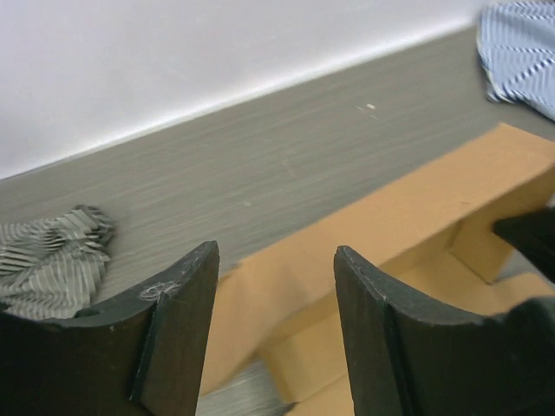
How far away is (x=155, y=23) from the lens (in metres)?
0.484

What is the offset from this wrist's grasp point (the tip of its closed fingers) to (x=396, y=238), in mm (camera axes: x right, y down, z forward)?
(76, 1, 61)

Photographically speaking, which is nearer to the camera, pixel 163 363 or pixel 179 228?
pixel 163 363

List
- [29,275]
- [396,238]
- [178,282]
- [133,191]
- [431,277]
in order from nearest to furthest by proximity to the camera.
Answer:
[178,282] < [396,238] < [431,277] < [29,275] < [133,191]

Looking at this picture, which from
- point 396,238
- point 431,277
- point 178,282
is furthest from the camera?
point 431,277

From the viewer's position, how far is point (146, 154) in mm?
583

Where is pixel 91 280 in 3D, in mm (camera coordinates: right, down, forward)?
(-257, 97, 463)

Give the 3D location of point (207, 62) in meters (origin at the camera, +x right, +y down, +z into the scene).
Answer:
(-0.116, -0.241, 0.555)

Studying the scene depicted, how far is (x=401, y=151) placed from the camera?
0.507 metres

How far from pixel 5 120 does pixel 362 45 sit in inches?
24.12

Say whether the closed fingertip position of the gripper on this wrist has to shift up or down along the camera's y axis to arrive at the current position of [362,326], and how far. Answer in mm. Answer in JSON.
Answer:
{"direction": "down", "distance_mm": 17}

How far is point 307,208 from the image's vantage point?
0.485 metres

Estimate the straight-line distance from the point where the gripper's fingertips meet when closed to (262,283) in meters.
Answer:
0.059

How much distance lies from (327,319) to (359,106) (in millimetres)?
354

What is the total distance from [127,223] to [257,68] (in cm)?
33.7

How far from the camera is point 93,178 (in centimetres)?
57.7

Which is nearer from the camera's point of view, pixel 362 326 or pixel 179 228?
pixel 362 326

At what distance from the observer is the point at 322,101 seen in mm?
579

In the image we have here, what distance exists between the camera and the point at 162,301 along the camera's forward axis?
85 mm

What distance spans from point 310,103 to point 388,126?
139 mm

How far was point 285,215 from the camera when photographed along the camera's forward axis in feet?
1.592

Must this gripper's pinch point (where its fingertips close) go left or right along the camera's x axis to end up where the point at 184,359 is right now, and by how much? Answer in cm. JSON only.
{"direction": "left", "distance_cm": 2.5}

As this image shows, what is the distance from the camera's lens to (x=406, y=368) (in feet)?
0.218

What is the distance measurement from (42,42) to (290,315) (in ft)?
1.708

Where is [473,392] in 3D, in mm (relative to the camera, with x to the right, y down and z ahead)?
(29, 27, 50)

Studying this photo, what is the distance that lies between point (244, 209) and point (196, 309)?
391mm

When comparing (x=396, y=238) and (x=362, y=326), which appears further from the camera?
(x=396, y=238)
